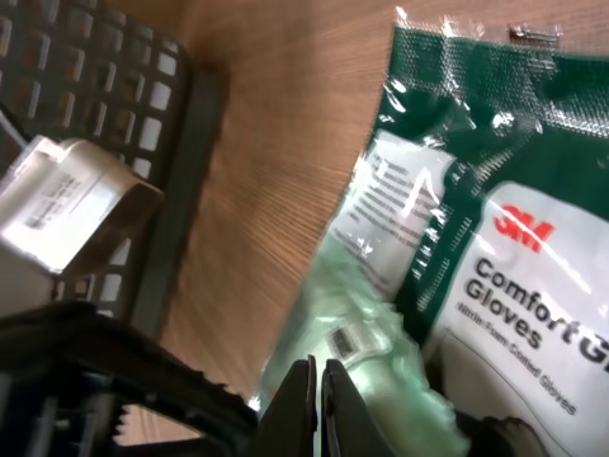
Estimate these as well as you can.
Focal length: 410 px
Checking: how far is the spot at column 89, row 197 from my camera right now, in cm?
13.4 cm
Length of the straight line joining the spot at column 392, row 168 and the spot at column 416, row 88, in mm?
31 mm
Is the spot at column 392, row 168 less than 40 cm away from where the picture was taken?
Yes
